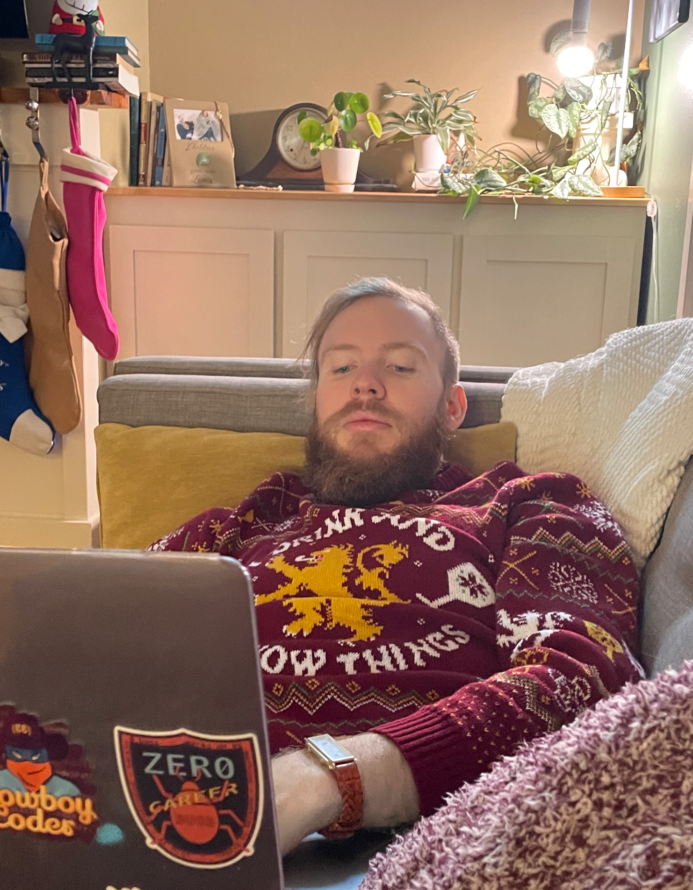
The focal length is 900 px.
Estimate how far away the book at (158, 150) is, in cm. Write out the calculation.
Opposite edges: (163, 104), (157, 186)
Real size ≈ 31.2 cm
Apparent size = sqrt((163 - 157)^2 + (186 - 104)^2) = 82 px
Depth = focal length * real size / apparent size = 900 * 31.2 / 82 = 342.4 cm
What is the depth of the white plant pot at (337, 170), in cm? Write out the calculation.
Opposite edges: (340, 147), (340, 193)
Real size ≈ 16.9 cm
Apparent size = 193 - 147 = 46 px
Depth = focal length * real size / apparent size = 900 * 16.9 / 46 = 330.7 cm
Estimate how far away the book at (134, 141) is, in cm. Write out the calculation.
Opposite edges: (135, 97), (134, 186)
Real size ≈ 33.6 cm
Apparent size = sqrt((135 - 134)^2 + (186 - 97)^2) = 89 px
Depth = focal length * real size / apparent size = 900 * 33.6 / 89 = 339.8 cm
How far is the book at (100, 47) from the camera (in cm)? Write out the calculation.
Opposite edges: (34, 36), (138, 52)
Real size ≈ 28.7 cm
Apparent size = sqrt((138 - 34)^2 + (52 - 36)^2) = 105 px
Depth = focal length * real size / apparent size = 900 * 28.7 / 105 = 246.0 cm
